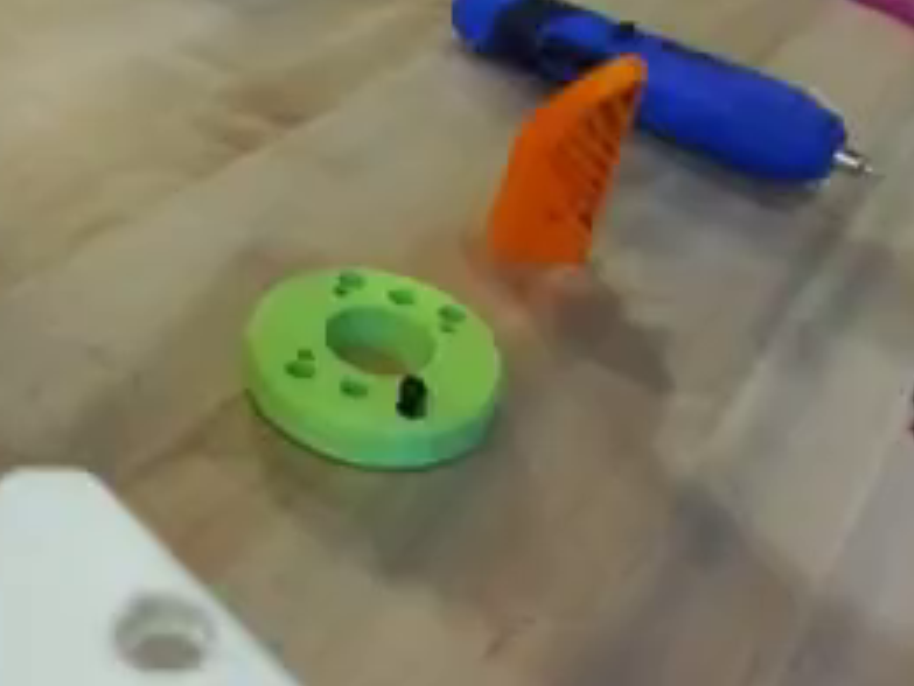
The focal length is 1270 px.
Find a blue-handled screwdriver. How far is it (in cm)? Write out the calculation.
Position in the image: (716, 110)
Edge pixels: (453, 2), (869, 169)
Size in pixels = √((869 - 453)² + (169 - 2)²) = 448 px
Actual size ≈ 22.6 cm
Depth = focal length × actual size / size in pixels = 1270 × 22.6 / 448 = 64.1 cm
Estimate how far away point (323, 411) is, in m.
0.402
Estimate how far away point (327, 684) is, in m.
0.341
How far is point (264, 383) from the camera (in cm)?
41.5
